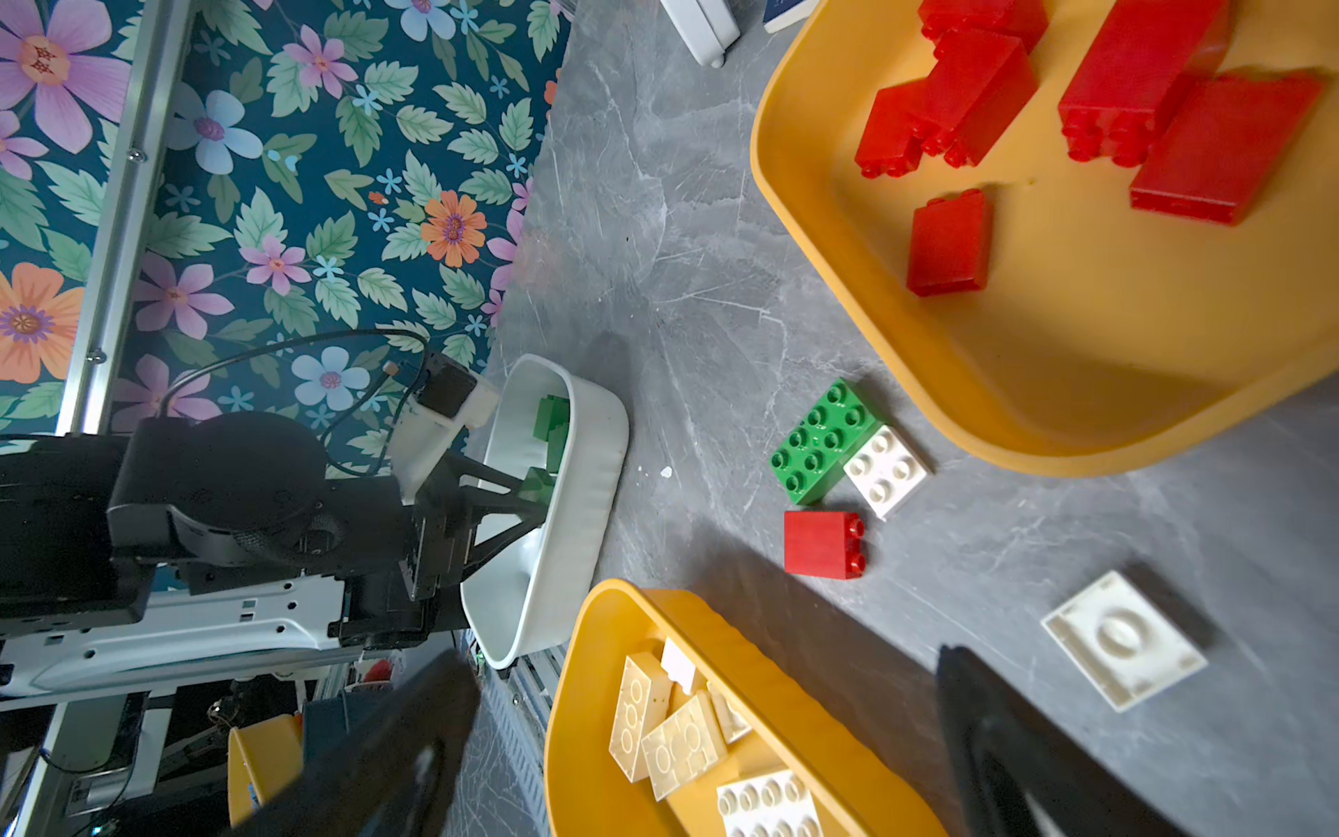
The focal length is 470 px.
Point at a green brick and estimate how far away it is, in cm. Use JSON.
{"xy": [839, 425], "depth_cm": 24.8}
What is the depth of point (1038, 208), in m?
0.213
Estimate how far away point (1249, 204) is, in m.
0.165
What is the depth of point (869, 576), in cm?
24.1
